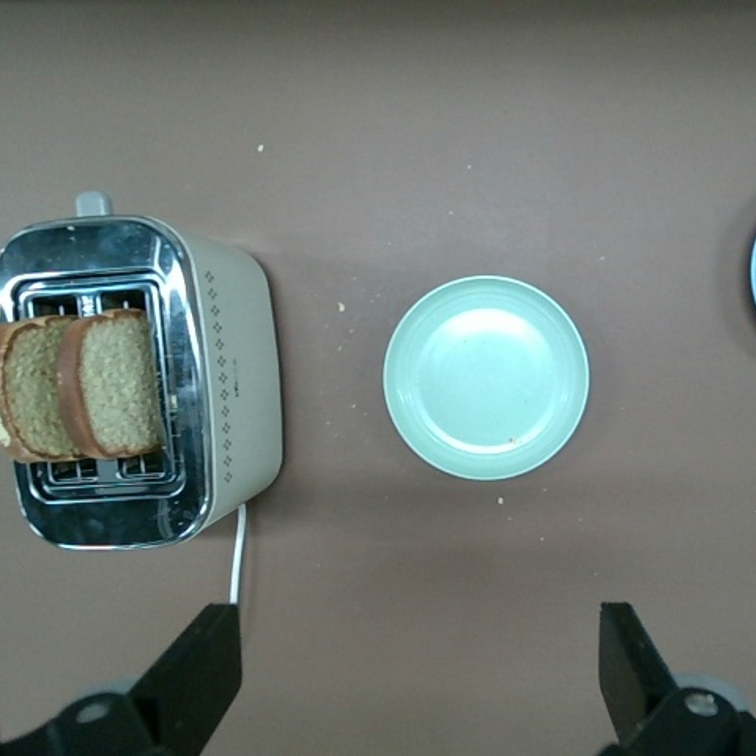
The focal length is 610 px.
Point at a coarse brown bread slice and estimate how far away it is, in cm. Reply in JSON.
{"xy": [106, 374], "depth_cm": 42.2}
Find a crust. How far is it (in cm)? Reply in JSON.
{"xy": [2, 337], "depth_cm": 40.6}
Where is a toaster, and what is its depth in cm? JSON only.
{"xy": [88, 263], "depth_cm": 43.8}
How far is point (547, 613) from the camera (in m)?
0.629
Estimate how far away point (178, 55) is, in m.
0.602
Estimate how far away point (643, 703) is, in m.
0.113
